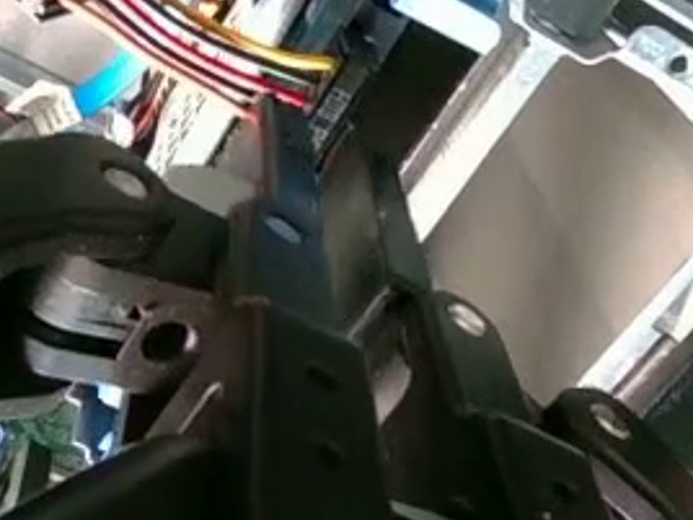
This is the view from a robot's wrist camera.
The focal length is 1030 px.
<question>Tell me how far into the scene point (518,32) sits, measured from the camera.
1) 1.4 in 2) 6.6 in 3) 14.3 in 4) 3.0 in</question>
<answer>2</answer>
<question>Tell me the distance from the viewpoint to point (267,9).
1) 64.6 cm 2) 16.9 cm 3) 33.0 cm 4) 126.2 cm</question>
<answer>2</answer>
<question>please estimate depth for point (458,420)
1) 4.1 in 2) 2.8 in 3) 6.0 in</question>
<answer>1</answer>
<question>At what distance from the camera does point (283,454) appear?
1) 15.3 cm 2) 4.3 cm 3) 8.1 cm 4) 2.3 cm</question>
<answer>3</answer>
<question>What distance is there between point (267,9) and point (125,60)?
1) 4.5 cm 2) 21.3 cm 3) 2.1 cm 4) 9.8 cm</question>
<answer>4</answer>
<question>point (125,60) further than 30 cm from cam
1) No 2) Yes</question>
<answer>1</answer>
